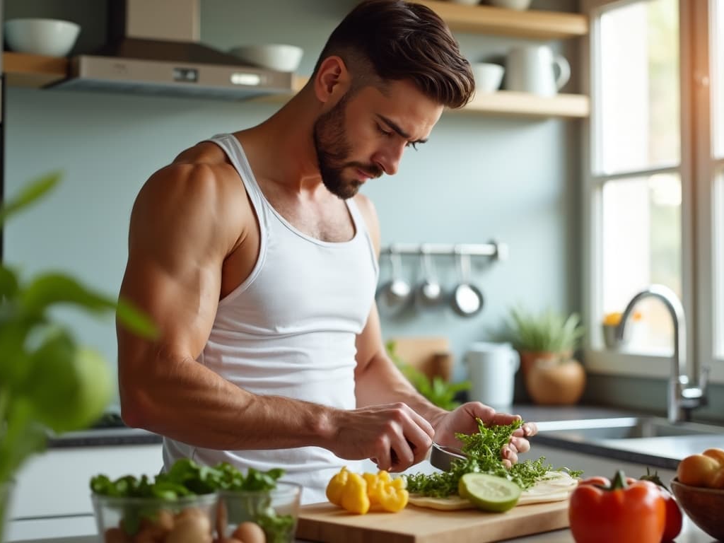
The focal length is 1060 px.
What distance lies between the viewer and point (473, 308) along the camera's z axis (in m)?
3.82

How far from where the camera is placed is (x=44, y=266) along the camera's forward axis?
3265 mm

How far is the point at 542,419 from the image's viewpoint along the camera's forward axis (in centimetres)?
337

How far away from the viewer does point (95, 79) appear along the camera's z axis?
2.97 m

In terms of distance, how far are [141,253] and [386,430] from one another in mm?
485

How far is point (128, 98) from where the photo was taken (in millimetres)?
3380

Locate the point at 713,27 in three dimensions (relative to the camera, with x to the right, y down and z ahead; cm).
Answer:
(115, -80, 343)

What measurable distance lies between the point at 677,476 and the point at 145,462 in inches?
69.7

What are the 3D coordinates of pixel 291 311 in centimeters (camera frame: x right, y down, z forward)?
(-13, 7, 191)

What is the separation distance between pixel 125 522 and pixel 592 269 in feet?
10.4

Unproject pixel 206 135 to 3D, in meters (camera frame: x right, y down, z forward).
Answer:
(-0.50, -0.44, 3.45)

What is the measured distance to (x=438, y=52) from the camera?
1885mm

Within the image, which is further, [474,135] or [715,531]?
[474,135]

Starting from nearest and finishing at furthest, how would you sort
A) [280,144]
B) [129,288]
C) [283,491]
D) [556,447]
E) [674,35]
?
[283,491] < [129,288] < [280,144] < [556,447] < [674,35]

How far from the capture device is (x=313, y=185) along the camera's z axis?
2.07 m

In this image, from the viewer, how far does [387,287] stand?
3671mm

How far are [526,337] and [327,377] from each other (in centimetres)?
196

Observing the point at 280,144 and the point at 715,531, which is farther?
the point at 280,144

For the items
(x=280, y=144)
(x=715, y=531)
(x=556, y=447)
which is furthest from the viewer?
(x=556, y=447)

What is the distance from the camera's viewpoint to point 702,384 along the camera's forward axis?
3324 millimetres

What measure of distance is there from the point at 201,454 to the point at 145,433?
1.06m

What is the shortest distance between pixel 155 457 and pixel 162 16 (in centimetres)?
129

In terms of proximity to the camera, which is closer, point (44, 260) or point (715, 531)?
point (715, 531)
